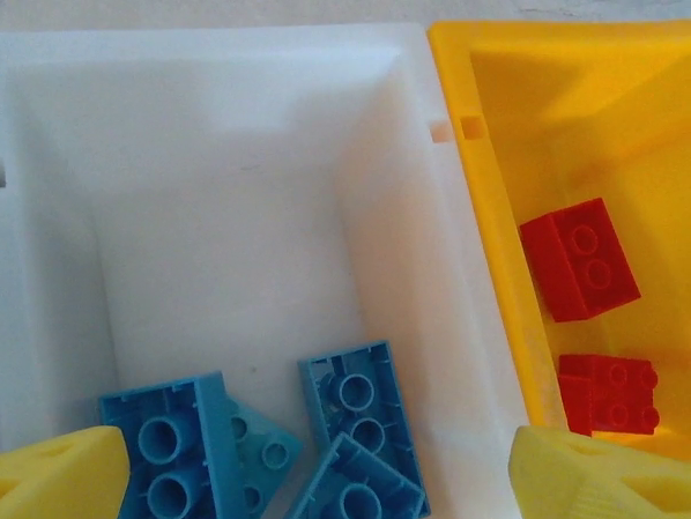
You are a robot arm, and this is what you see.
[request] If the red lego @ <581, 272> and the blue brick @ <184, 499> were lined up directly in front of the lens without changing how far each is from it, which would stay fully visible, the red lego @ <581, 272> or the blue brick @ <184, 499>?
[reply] the blue brick
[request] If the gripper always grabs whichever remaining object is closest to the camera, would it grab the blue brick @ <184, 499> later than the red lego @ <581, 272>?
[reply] no
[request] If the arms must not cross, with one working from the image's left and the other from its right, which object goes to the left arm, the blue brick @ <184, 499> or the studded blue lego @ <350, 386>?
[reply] the blue brick
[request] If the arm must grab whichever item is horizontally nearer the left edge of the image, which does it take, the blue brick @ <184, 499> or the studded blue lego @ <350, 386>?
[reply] the blue brick
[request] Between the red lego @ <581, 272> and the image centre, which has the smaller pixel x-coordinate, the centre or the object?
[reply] the centre
